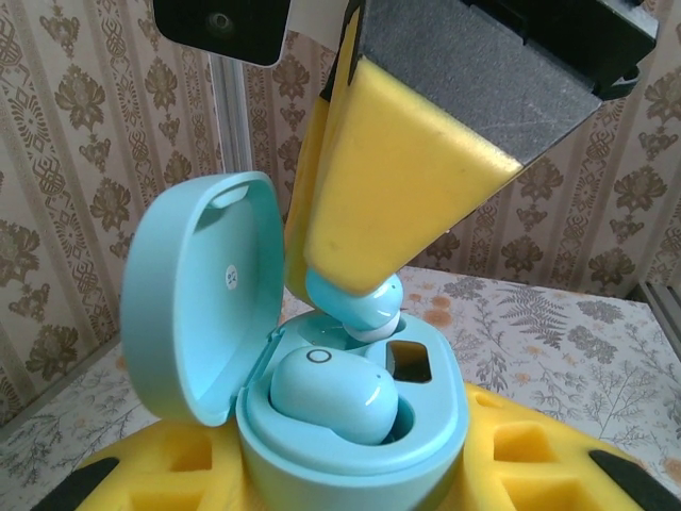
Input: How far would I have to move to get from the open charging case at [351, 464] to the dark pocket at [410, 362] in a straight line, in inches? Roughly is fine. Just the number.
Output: 1
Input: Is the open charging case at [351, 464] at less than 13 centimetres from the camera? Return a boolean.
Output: true
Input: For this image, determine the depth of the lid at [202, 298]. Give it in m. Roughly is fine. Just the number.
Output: 0.08
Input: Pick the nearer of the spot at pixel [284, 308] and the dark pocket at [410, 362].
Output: dark pocket at [410, 362]
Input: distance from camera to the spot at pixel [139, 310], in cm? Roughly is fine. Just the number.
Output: 6
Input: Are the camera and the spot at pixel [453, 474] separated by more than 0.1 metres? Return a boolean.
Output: false
